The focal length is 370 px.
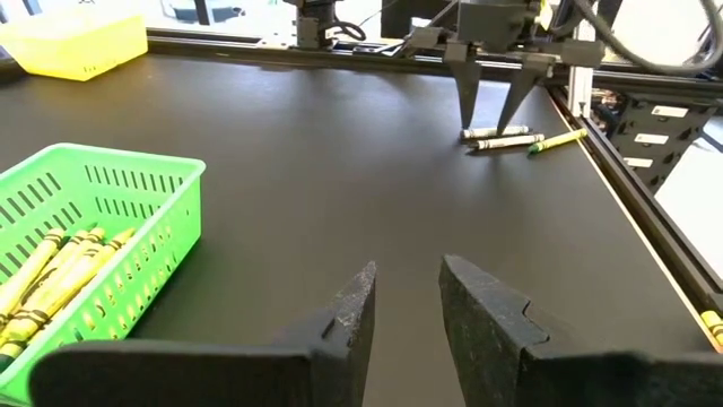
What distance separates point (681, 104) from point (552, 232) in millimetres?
418

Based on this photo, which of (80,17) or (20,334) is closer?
(20,334)

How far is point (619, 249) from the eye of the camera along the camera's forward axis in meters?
0.275

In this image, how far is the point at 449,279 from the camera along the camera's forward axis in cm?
9.0

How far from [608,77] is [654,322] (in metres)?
0.435

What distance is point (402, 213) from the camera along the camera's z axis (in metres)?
0.297

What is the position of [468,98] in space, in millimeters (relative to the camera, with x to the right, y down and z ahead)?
(103, -108, 364)

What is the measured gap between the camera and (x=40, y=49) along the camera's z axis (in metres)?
0.455

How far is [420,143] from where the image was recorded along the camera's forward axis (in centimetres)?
38.5

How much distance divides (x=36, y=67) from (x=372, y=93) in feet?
1.444

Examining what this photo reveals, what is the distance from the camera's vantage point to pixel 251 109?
1.413ft

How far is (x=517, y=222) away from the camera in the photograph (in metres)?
0.294

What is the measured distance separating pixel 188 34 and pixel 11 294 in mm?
526

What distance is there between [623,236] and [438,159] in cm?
16.6

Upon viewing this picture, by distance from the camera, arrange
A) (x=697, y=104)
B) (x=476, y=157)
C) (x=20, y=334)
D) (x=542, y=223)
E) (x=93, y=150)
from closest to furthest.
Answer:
(x=20, y=334) → (x=93, y=150) → (x=542, y=223) → (x=476, y=157) → (x=697, y=104)

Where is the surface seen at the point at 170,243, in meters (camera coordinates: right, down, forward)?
(-0.116, 0.022, 0.217)

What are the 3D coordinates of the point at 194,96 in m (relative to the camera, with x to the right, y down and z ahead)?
(-0.211, -0.137, 0.452)

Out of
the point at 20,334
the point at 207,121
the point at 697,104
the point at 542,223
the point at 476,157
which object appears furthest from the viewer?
the point at 697,104

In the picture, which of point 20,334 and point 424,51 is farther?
point 424,51

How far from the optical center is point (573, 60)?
31.3 cm

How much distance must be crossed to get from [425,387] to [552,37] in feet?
1.003

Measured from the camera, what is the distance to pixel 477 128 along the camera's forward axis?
1.371 feet

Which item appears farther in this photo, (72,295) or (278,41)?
(278,41)
